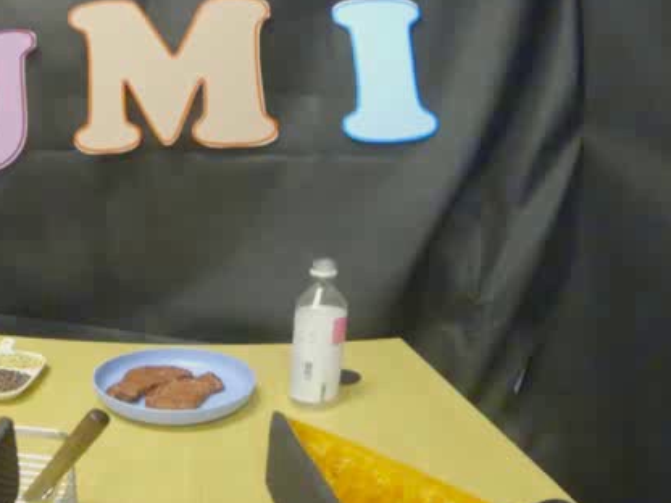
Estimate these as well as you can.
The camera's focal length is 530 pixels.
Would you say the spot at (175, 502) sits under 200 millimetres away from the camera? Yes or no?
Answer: no
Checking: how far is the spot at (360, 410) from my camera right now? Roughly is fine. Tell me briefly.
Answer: Roughly 613 millimetres from the viewpoint.
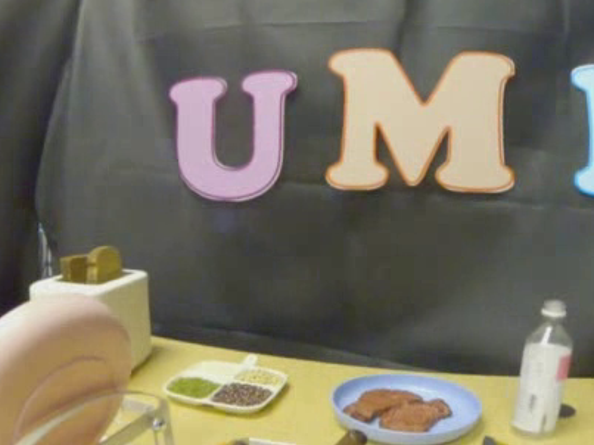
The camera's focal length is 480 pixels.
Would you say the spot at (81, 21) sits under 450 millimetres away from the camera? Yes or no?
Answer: no
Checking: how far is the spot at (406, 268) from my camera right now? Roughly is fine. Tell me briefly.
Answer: Roughly 901 millimetres from the viewpoint.
